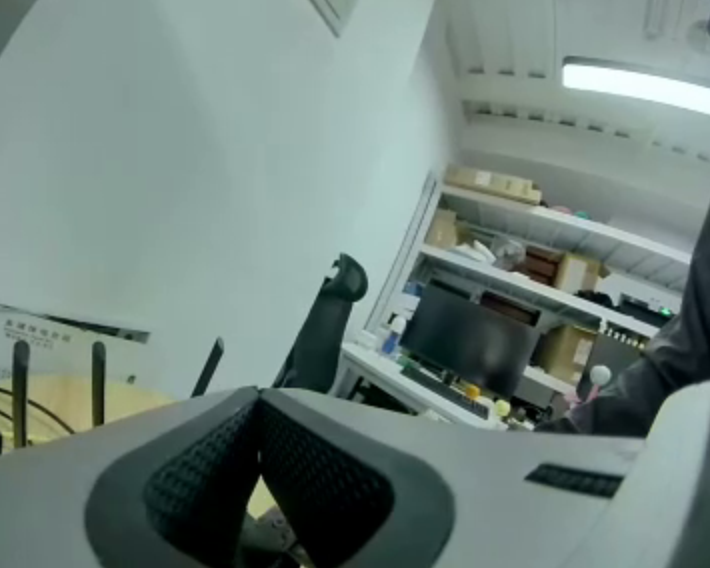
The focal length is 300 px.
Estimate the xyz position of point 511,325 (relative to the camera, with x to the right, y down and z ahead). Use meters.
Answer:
(0.803, 0.219, 1.578)

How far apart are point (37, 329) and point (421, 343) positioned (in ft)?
5.490

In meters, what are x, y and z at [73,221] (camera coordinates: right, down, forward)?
(-0.406, -0.082, 0.308)

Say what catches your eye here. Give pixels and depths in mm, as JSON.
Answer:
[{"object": "wall", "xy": [127, 127], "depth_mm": 322}]

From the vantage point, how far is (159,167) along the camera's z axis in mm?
394

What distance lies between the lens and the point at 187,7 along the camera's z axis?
0.307 m

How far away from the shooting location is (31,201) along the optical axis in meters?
0.245

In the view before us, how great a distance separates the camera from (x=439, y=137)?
6.830 feet

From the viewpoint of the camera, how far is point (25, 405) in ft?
0.369

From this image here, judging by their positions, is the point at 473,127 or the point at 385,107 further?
the point at 473,127

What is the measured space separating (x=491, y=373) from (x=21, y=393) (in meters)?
1.762

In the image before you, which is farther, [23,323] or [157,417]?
[23,323]

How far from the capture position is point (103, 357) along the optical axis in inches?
6.77

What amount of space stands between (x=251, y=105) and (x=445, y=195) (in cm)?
183.6

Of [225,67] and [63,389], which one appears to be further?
[225,67]

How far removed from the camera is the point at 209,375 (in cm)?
29.7

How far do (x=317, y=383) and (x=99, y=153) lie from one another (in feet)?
3.847

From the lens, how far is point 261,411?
0.098m
